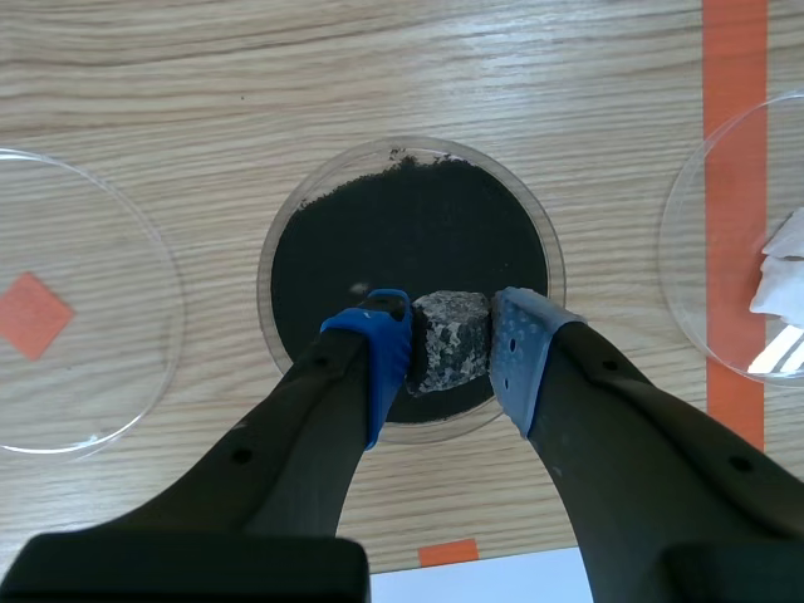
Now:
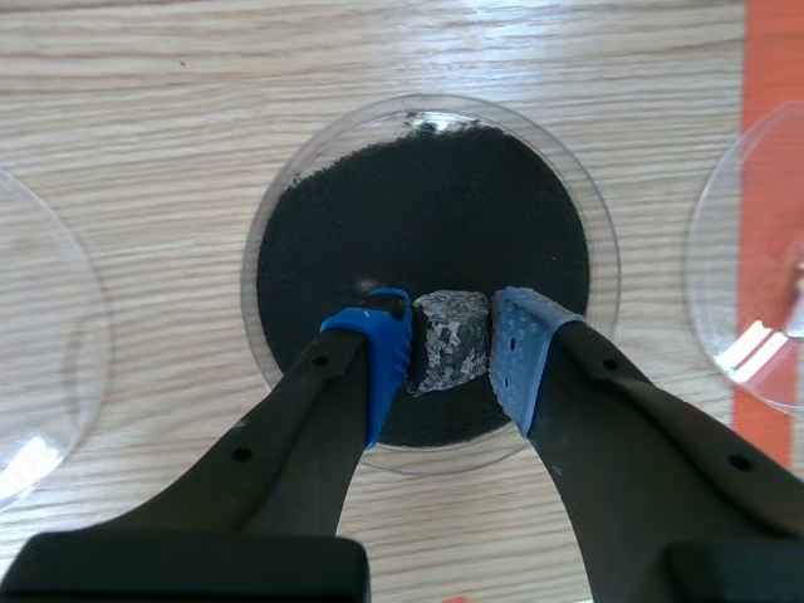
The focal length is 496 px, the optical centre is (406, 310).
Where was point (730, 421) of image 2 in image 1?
[705, 389]
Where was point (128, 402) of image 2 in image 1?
[197, 366]
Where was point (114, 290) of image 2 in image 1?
[188, 276]
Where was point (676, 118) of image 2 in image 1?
[645, 128]
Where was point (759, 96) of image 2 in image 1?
[717, 107]
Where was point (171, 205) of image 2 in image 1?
[232, 208]
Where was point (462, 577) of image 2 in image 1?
[470, 521]
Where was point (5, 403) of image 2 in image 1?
[104, 365]
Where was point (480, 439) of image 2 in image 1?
[481, 405]
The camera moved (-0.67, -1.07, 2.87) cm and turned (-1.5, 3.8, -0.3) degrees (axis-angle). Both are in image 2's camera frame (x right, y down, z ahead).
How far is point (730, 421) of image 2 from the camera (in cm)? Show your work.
Same point in image 1: (705, 389)
Lens distortion: small
Corrected for the turn = (705, 389) rotated by (1.5, -3.8, 0.3) degrees = (660, 375)
Disparity in x = 660 - 730 = -70 px
Pixels from centre = 660 - 406 = 254 px
Depth = (focal length * move right - pixels from centre * move ahead) / disparity = (496 * (-0.67) - 254 * 2.87) / (-70) = (-332.32 - 728.98) / (-70) = -1061.3 / (-70) = 15.2 cm
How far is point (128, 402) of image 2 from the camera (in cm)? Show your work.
Same point in image 1: (197, 366)
Lens distortion: small
Corrected for the turn = (197, 366) rotated by (1.5, -3.8, 0.3) degrees = (157, 353)
Disparity in y = 353 - 402 = -49 px
Pixels from centre = 353 - 310 = 43 px
Depth = (focal length * move down - pixels from centre * move ahead) / disparity = (496 * (-1.07) - 43 * 2.87) / (-49) = (-530.72 - 123.41) / (-49) = -654.13 / (-49) = 13.3 cm
